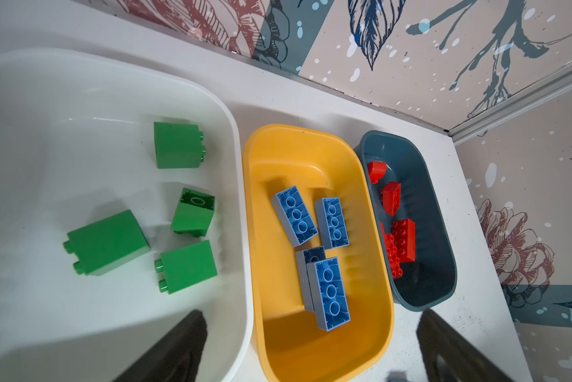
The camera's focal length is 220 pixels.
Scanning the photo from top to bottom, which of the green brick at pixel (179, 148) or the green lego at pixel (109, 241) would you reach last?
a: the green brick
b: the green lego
b
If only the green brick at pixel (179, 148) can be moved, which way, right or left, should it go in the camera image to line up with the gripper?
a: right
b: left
a
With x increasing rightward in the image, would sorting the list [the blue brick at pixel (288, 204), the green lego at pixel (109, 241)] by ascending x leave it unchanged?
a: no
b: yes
a
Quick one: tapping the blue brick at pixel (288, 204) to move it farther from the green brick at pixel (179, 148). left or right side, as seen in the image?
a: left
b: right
a
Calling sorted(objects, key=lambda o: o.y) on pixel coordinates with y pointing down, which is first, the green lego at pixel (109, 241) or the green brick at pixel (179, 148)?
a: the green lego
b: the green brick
b
